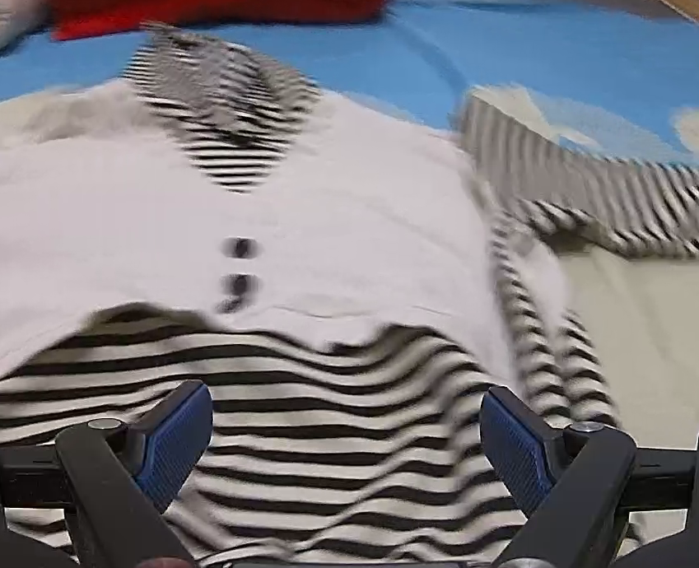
> Which has more distance from the camera: the spot at pixel (x=204, y=488) or the spot at pixel (x=654, y=211)?
spot at pixel (x=654, y=211)
> Does the camera see the spot at pixel (x=235, y=545) at a greater distance than the spot at pixel (x=422, y=137)? Answer yes or no.
No.
> Estimate depth: the spot at pixel (x=668, y=20). Give it in inches. Just the number.
45.2
> Judge whether the spot at pixel (x=447, y=142) lies more than 50 inches away from the camera. Answer yes or no.
No.
